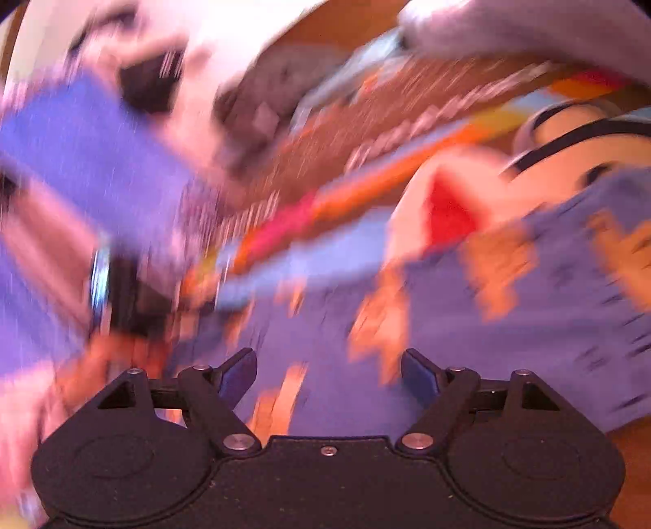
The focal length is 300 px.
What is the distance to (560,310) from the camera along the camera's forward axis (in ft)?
0.408

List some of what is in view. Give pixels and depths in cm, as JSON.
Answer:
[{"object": "pants", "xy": [511, 309], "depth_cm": 15.0}, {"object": "purple sleeve", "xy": [90, 155], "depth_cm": 87.4}]

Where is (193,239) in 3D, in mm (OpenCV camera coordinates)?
(-555, -167, 1147)

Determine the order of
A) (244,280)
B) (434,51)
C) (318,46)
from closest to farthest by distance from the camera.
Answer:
(244,280), (434,51), (318,46)

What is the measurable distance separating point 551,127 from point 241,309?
0.404 m

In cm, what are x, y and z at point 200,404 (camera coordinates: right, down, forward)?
(-3.3, 3.2, 6.9)

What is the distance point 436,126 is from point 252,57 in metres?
1.793

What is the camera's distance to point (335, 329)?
234 millimetres

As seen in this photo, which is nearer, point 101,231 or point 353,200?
point 353,200

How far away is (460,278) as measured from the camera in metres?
0.191

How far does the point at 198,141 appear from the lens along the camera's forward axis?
144.2 cm

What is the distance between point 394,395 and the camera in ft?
0.513

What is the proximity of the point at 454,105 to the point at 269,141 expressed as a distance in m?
1.206

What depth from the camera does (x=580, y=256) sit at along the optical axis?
134 millimetres

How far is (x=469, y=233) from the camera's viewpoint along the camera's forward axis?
0.213 m

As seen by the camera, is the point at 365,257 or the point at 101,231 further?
the point at 101,231

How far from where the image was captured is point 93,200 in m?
0.857

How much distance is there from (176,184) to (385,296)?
48.56 inches
